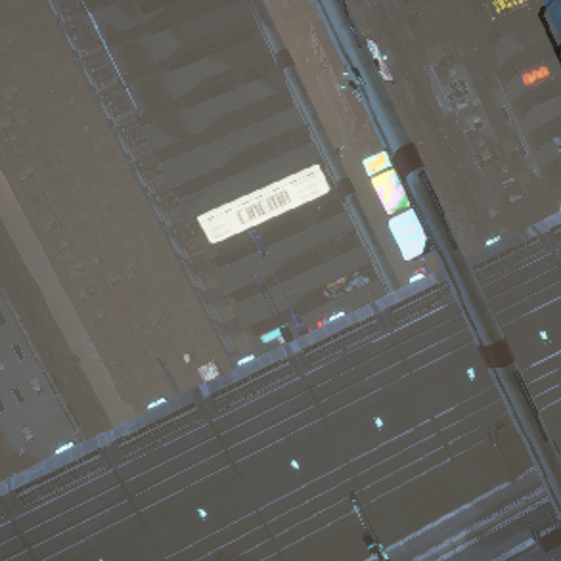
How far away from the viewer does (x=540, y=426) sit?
77.8ft

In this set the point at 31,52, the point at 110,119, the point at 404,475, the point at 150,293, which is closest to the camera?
the point at 404,475

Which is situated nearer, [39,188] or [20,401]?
[20,401]

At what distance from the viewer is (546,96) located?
48.8 meters

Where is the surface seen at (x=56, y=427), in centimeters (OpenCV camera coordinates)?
(-1691, 1192, 5144)

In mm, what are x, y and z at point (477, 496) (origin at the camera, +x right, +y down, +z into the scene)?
(12531, 13827, 36137)

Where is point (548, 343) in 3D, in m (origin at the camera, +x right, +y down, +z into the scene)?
(17.45, 4.12, 37.08)

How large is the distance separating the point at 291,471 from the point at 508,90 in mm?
36259

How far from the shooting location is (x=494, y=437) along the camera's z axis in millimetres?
35002

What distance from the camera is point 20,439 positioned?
51.4m

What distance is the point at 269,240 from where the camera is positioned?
51224 mm

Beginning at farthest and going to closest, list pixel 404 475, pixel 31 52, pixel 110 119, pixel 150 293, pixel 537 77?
pixel 31 52
pixel 150 293
pixel 110 119
pixel 537 77
pixel 404 475

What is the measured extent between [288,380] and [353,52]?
19390mm

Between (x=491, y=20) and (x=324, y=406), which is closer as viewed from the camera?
(x=324, y=406)

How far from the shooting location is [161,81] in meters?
51.4

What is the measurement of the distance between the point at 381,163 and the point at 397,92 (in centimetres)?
3334

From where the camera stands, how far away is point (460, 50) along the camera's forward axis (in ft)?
171

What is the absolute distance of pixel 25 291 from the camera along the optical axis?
58.7 meters

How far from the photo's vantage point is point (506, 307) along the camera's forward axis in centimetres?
3743

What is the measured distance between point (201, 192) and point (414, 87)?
19519 millimetres

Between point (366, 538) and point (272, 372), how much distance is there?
1524 centimetres

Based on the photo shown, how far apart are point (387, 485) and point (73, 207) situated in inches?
2306

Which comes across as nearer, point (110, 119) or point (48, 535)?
point (48, 535)
